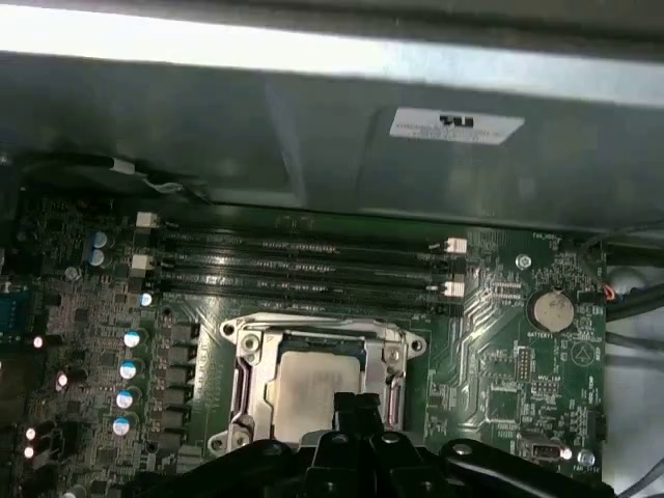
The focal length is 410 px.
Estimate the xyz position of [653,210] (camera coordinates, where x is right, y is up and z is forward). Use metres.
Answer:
(0.128, 0.017, 0.161)

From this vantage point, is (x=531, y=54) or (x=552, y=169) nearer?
(x=531, y=54)

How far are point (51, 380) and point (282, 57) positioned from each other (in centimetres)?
21.2

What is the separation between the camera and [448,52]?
0.206ft

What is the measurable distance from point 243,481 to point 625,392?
0.215m

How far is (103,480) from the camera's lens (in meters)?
0.197

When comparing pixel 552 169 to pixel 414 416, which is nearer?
pixel 552 169

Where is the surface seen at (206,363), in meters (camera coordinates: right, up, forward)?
(-0.060, -0.054, 0.203)

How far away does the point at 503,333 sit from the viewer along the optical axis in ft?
0.676

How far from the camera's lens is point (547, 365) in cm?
20.5

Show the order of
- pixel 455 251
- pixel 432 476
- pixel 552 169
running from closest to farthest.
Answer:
1. pixel 432 476
2. pixel 552 169
3. pixel 455 251

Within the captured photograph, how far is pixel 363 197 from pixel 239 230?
0.068 metres

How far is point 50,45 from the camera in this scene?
0.063 metres

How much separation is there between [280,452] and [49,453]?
0.484ft

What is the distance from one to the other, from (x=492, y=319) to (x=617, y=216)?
72 mm

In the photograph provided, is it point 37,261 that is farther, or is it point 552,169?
point 37,261

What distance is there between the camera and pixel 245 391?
0.648ft

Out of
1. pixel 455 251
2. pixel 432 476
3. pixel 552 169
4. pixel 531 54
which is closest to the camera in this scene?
pixel 531 54

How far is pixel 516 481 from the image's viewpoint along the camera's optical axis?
9.8 cm

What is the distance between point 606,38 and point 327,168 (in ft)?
0.303

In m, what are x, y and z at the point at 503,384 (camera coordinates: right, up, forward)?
(0.087, -0.065, 0.204)

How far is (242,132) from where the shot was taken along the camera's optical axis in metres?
0.121

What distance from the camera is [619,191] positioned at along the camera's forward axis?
0.140 meters
